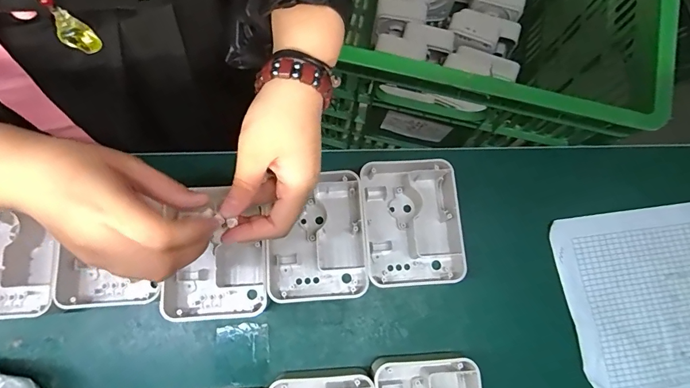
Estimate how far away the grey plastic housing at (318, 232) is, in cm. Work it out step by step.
Opposite edges: (322, 172), (322, 300)
True span ≈ 13.4 cm
Apparent span = 300 - 172 = 128 px
Focal length ≈ 400 px
Distance from the camera = focal length · true span / apparent span = 400 · 13.4 / 128 = 41.9 cm
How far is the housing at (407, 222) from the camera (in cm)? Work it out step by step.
Opposite edges: (412, 160), (412, 286)
True span ≈ 13.4 cm
Apparent span = 286 - 160 = 126 px
Distance from the camera = focal length · true span / apparent span = 400 · 13.4 / 126 = 42.5 cm
